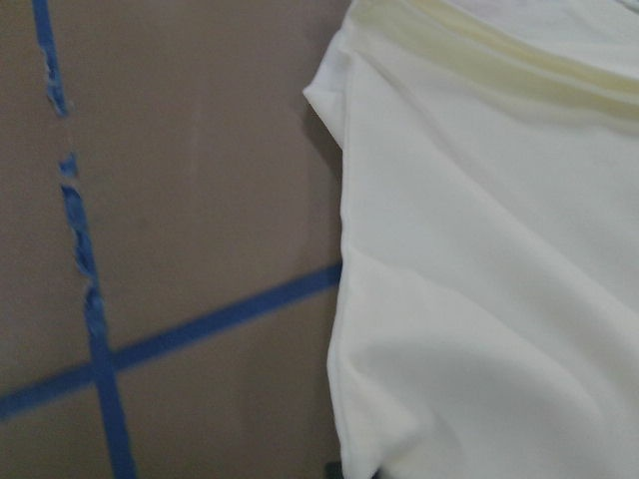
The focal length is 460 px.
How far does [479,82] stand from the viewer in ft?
0.89

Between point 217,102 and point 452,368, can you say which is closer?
point 452,368

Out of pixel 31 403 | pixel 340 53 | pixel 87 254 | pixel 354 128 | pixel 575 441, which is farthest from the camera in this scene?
pixel 340 53

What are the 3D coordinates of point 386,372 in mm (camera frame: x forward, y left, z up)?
(199, -29, -56)

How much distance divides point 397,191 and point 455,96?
7.4 cm

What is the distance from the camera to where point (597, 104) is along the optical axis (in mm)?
257

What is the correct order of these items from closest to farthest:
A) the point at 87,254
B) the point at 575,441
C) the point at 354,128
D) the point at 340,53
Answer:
the point at 575,441 → the point at 87,254 → the point at 354,128 → the point at 340,53

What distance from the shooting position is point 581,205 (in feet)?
0.76

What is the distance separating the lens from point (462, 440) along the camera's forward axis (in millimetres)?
190

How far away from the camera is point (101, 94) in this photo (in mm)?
282

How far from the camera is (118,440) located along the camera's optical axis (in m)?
0.20

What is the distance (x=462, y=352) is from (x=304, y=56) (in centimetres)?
19.7

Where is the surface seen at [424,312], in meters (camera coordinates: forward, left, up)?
(0.208, -0.047, -0.032)

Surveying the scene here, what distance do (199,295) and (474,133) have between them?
170mm

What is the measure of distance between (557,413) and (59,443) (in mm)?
208

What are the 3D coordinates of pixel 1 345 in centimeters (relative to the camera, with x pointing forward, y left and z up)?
(21.7, 15.0, -4.9)

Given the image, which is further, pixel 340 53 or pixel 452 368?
pixel 340 53

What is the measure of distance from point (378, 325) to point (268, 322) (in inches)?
2.00

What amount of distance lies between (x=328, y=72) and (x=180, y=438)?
211 millimetres

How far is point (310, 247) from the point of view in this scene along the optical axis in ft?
0.75

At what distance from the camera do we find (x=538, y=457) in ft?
0.61

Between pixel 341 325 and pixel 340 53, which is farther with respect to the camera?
pixel 340 53

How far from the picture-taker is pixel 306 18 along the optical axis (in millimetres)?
300
